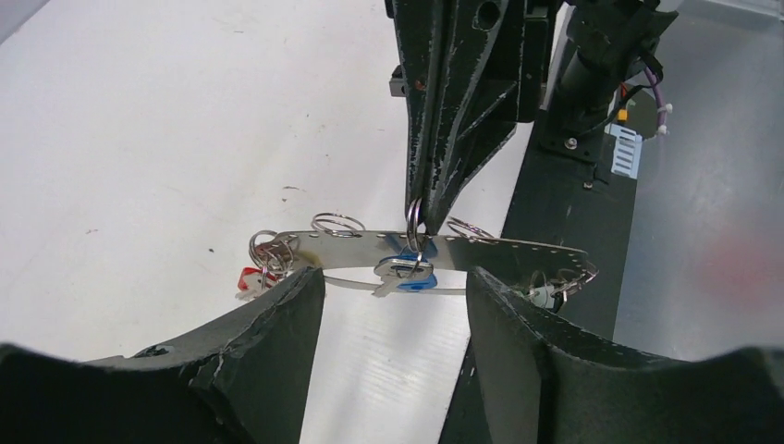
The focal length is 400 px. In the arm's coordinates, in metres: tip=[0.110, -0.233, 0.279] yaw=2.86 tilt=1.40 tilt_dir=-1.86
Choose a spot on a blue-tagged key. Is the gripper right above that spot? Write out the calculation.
Blue-tagged key: at (407, 277)
Going straight down, the gripper lands at: (389, 381)
Offset right in the image ≈ 0.007 m
Offset up in the image ≈ 0.012 m
Image right, in the arm's axes = (cos(yaw), sin(yaw)) = (cos(2.86), sin(2.86)) = (-0.961, 0.278)
Image up, in the arm's axes = (-sin(yaw), cos(yaw)) = (-0.278, -0.961)
Move = offset right · image right + offset up · image up = 0.007 · (-0.961, 0.278) + 0.012 · (-0.278, -0.961) = (-0.010, -0.010) m
New position = tip + move = (0.110, -0.233) + (-0.010, -0.010) = (0.100, -0.243) m
Length of the move = √((-0.010)² + (-0.010)²) = 0.014 m
Lined up (within 0.02 m)? 0.014 < 0.02, so yes
